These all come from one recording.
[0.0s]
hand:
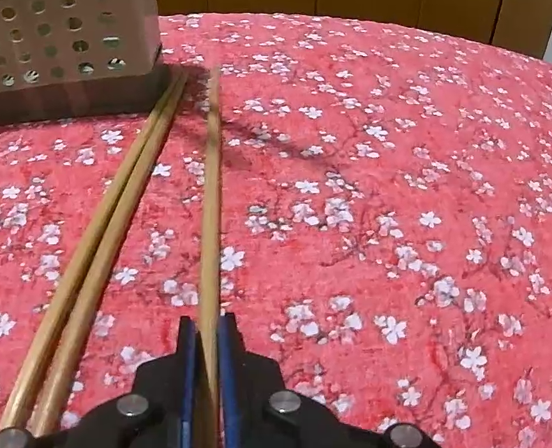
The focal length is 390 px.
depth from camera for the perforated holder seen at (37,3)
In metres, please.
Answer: 0.149 metres
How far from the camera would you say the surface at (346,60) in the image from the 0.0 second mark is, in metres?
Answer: 0.270 metres
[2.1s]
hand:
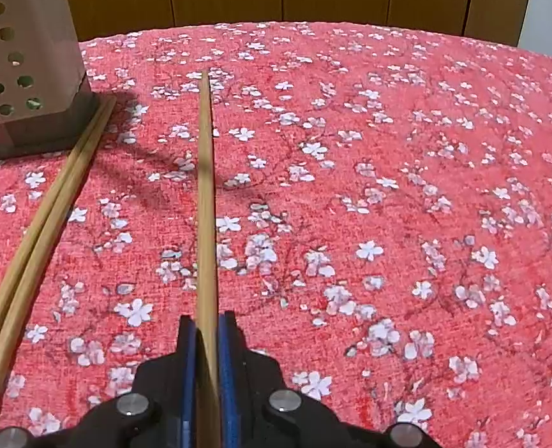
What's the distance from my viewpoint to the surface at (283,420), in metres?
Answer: 0.075 metres
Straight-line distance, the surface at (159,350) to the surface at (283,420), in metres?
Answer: 0.063 metres
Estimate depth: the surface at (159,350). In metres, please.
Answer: 0.122 metres
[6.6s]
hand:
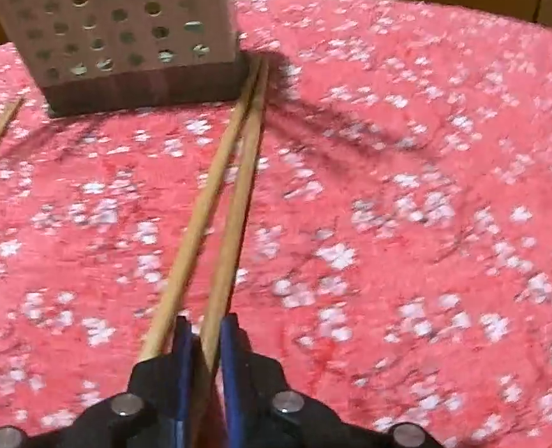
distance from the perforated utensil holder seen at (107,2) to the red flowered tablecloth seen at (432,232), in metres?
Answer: 0.184 metres
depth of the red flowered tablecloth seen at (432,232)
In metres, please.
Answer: 0.152 metres
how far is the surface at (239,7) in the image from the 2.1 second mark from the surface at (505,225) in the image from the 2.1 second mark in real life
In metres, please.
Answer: 1.280 metres
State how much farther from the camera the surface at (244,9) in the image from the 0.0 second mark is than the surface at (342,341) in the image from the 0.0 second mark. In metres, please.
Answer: 1.083 metres
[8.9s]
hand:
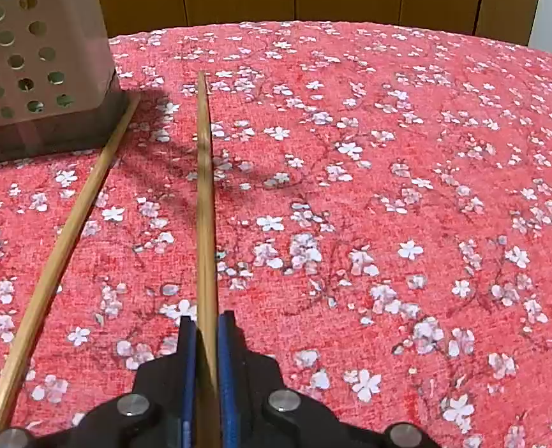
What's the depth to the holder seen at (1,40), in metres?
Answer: 0.136 metres
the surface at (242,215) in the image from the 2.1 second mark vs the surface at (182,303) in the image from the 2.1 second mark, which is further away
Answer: The surface at (242,215) in the image from the 2.1 second mark
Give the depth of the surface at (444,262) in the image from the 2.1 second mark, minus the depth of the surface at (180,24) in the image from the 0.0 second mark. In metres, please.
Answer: -0.144 metres
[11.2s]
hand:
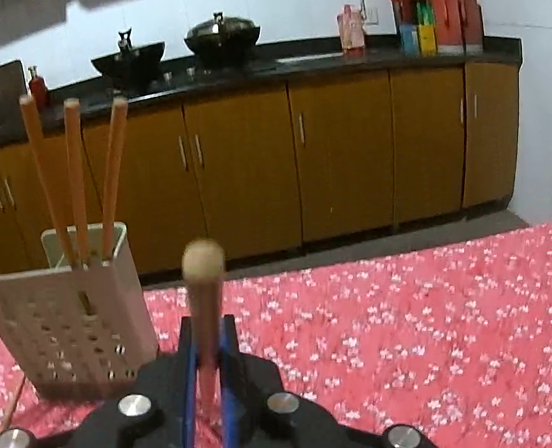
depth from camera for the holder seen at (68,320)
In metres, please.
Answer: 0.255 metres
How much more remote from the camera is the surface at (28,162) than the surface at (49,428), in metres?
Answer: 0.965 metres
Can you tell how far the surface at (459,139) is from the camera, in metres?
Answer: 1.581 metres
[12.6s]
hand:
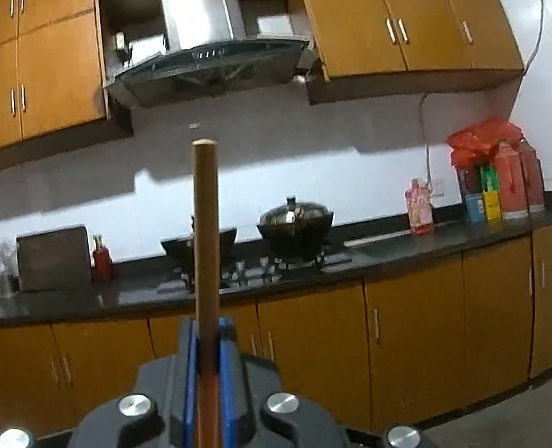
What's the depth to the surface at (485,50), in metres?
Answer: 1.590 metres
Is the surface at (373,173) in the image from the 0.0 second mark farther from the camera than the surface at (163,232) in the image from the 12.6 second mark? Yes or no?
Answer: No
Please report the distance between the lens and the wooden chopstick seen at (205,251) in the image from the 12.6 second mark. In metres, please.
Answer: 0.095 metres
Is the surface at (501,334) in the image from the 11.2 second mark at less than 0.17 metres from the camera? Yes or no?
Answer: No
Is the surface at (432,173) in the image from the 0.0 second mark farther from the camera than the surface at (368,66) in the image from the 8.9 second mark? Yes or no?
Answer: No
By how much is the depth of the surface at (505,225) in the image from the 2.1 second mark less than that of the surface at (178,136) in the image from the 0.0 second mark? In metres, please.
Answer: 0.028 metres
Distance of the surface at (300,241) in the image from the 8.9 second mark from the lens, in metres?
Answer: 0.156 metres
